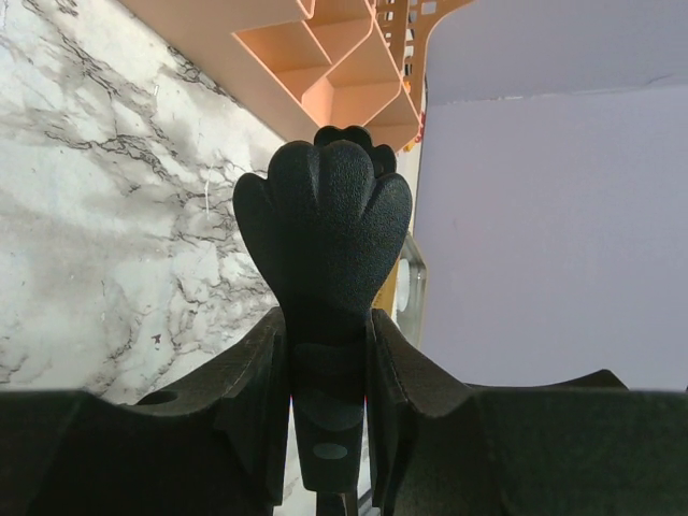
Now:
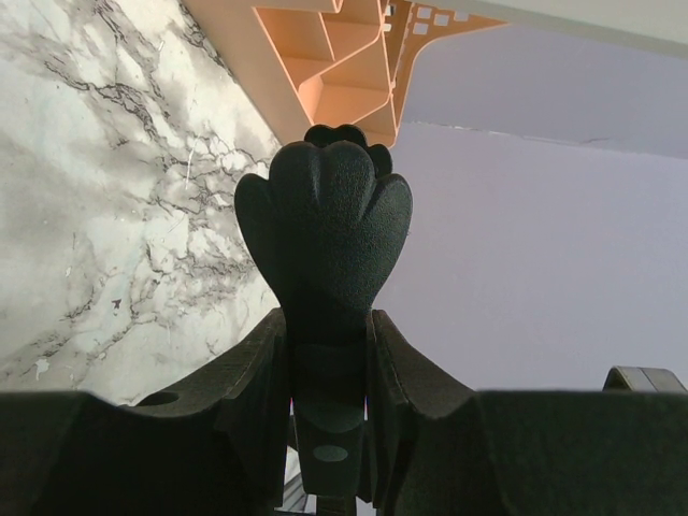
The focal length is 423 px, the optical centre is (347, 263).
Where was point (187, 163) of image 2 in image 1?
[204, 195]
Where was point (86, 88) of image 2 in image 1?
[89, 146]
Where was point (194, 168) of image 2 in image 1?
[212, 198]
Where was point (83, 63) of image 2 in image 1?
[81, 125]
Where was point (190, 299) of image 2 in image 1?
[232, 322]
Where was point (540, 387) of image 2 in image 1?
[632, 361]
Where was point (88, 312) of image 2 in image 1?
[130, 351]
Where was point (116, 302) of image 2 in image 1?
[156, 337]
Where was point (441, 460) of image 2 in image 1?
on the gripper
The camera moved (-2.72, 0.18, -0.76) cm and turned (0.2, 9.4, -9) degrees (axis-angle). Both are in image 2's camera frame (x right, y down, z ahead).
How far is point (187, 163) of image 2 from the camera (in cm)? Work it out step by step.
Same point in image 1: (204, 195)
Lens distortion: small
With the camera's turn undone = (204, 195) rotated by (-0.2, -9.4, 9) degrees = (135, 163)
Shift in x = 135 - 187 = -52 px
Pixels from centre = 135 - 347 = -212 px
Depth = (focal length * move right - pixels from centre * move ahead) / shift = (423 * (-2.72) - (-212) * (-0.76)) / (-52) = (-1150.56 - 161.12) / (-52) = -1311.68 / (-52) = 25.2 cm
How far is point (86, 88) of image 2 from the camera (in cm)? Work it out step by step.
Same point in image 1: (89, 146)
Lens distortion: small
With the camera's turn undone = (89, 146) rotated by (-0.2, -9.4, 9) degrees = (8, 84)
Shift in x = 8 - 86 = -78 px
Pixels from centre = 8 - 347 = -339 px
Depth = (focal length * move right - pixels from centre * move ahead) / shift = (423 * (-2.72) - (-339) * (-0.76)) / (-78) = (-1150.56 - 257.64) / (-78) = -1408.2 / (-78) = 18.1 cm
